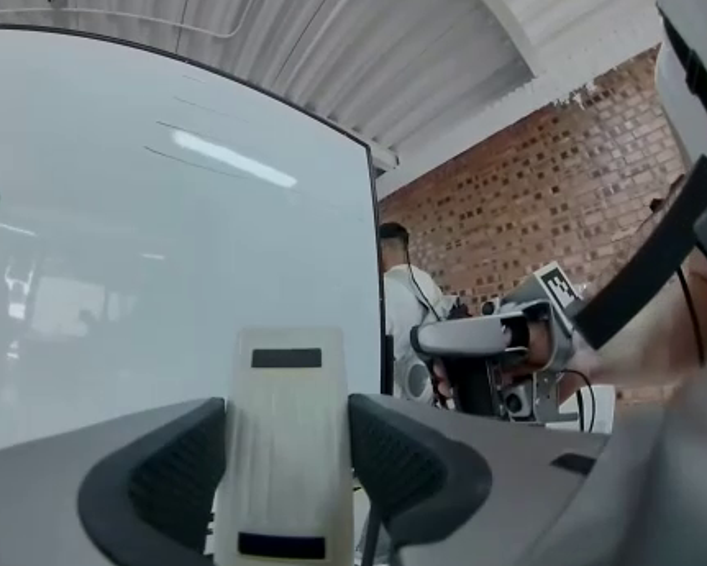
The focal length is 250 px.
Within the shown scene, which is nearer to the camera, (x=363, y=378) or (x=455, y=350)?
(x=455, y=350)

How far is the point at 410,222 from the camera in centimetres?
238.7

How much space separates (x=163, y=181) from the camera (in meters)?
0.321

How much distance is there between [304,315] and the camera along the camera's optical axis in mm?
486

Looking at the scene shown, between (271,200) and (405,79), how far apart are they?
80.42 inches

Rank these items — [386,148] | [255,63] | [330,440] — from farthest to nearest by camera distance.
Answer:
[386,148] > [255,63] > [330,440]

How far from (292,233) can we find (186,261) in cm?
22.9

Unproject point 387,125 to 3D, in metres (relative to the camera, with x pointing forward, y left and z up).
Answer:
(2.259, -0.404, 1.547)

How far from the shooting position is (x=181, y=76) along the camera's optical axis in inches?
14.31

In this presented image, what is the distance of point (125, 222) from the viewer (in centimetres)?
27.0

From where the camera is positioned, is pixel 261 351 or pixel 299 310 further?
pixel 299 310

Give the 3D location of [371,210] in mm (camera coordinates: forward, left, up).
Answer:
(719, -57, 209)

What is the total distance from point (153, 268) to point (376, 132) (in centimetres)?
261.3

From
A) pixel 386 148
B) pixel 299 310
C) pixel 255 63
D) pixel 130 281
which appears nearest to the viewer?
pixel 130 281

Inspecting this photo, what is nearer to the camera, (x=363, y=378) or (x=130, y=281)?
(x=130, y=281)

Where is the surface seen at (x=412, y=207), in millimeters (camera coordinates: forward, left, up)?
(2386, -585, 718)

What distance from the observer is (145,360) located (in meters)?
0.266

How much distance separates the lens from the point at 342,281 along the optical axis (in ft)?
1.896

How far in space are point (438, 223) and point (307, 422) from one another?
2.274 meters

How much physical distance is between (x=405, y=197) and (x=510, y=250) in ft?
3.754

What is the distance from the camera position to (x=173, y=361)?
295 millimetres

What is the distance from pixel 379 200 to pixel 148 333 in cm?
271.9

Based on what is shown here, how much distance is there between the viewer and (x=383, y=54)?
1.481m
